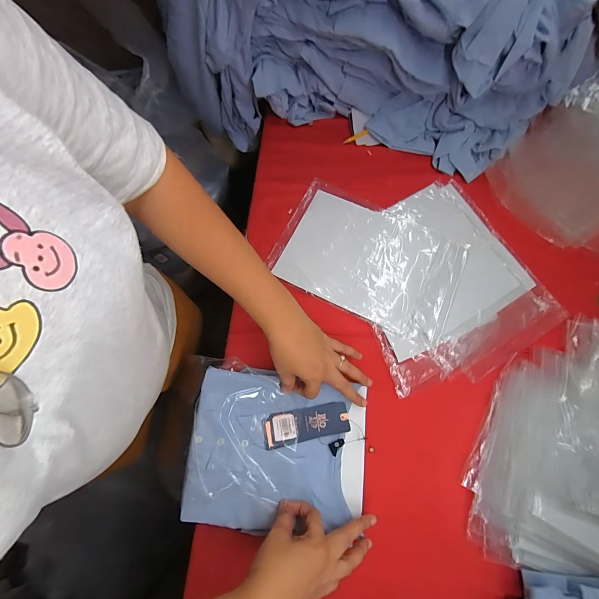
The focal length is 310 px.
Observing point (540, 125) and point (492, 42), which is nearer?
point (492, 42)

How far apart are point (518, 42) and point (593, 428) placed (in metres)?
0.603

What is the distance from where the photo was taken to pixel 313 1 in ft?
1.648

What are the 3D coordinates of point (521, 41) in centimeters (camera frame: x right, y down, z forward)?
(35.1, -40.5, 48.0)

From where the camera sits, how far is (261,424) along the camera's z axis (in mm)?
460

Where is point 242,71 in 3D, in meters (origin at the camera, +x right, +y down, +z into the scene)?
(-0.106, -0.431, 0.594)

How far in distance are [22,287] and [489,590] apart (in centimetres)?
65.9

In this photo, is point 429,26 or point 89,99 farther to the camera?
point 429,26

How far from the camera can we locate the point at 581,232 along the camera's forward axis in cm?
58.3

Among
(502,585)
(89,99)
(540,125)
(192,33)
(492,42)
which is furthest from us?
(540,125)

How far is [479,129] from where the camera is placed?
0.623 m

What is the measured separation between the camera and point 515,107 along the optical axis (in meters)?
0.598

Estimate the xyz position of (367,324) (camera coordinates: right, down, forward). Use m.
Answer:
(0.120, 0.044, 0.533)

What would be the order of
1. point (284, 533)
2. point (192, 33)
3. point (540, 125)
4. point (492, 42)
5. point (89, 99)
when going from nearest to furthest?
point (89, 99), point (284, 533), point (492, 42), point (192, 33), point (540, 125)

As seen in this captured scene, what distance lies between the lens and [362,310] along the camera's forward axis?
538 millimetres

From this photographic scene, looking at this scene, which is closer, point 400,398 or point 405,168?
point 400,398

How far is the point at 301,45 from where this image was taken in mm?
556

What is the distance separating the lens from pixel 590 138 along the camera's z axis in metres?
0.645

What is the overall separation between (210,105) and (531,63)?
23.92 inches

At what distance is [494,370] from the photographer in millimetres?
506

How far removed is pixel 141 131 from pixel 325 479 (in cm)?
48.8

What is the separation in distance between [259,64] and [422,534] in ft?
2.849

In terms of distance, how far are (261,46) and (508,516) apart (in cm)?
87.3
